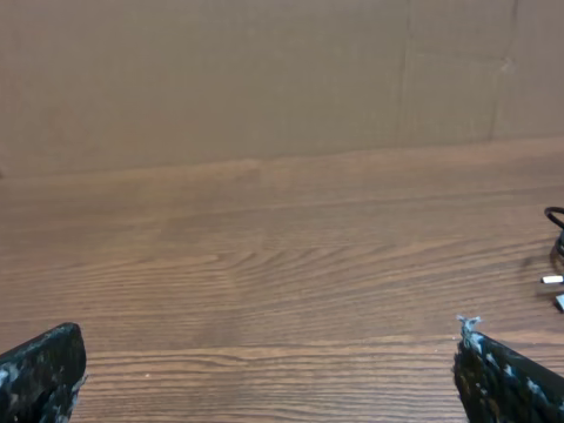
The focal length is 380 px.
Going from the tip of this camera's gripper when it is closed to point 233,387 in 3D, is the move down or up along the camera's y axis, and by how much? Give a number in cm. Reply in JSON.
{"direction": "down", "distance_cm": 9.2}

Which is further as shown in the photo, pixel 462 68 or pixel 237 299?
pixel 462 68

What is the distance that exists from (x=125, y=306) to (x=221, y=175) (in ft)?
0.90

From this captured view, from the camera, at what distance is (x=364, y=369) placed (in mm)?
275

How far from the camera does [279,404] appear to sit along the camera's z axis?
0.843ft

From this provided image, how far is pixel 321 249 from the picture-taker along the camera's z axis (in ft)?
1.31

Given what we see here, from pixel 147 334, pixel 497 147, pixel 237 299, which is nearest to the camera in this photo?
pixel 147 334

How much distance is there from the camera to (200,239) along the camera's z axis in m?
0.44

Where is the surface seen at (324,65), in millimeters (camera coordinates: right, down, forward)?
(62, -212, 554)

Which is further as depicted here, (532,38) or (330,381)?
(532,38)

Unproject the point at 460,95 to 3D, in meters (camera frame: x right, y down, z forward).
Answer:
(0.267, -0.174, 0.575)

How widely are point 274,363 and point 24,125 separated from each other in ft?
1.89

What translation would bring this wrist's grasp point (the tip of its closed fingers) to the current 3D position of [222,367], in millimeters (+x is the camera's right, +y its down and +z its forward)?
(-42, 83, 191)

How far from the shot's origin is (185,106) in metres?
0.58

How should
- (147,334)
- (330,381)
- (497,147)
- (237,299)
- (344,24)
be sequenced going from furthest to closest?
(497,147), (344,24), (237,299), (147,334), (330,381)

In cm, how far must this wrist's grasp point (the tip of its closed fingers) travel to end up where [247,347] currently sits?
21.9

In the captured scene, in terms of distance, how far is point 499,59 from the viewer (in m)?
0.55

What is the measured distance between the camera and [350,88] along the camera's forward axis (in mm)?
570

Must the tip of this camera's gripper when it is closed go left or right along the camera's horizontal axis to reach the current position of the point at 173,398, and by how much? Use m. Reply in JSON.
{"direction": "left", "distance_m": 0.074}

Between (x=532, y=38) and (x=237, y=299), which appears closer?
(x=237, y=299)

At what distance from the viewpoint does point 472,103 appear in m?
0.58

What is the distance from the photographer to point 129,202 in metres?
0.53

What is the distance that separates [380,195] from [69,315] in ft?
1.21

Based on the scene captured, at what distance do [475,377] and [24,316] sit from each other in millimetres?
394

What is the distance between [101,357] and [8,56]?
49.7 cm

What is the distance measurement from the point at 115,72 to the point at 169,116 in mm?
98

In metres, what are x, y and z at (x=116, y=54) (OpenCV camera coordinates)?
(-0.240, -0.228, 0.547)
